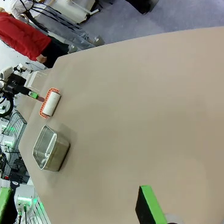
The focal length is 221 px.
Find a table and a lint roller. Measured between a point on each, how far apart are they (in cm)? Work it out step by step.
Table: at (158, 106), depth ≈ 42.6 cm
Lint roller: at (49, 102), depth ≈ 92.5 cm
Difference in the image plane ≈ 29.6 cm
Depth difference = 92.5 - 42.6 = 49.9 cm
Straight-line distance = √(difference in the image plane² + depth difference²) = √(29.6² + 49.9²) = 58.0 cm
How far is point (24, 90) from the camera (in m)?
0.995
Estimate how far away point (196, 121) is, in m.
0.333
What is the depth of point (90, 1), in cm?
387.3
